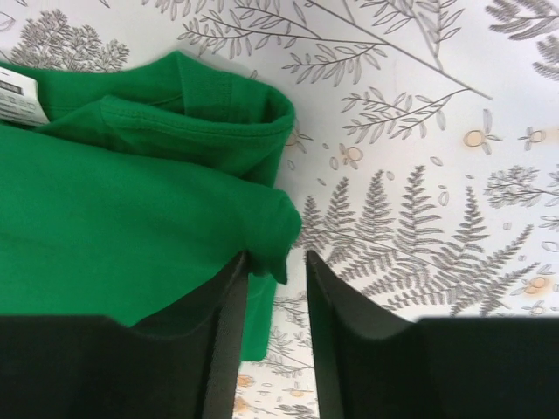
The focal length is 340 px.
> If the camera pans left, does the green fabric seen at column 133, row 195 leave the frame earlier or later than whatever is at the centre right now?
later
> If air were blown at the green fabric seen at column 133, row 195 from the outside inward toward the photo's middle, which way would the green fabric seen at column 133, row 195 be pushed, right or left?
right
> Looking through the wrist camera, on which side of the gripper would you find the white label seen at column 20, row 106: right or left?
left
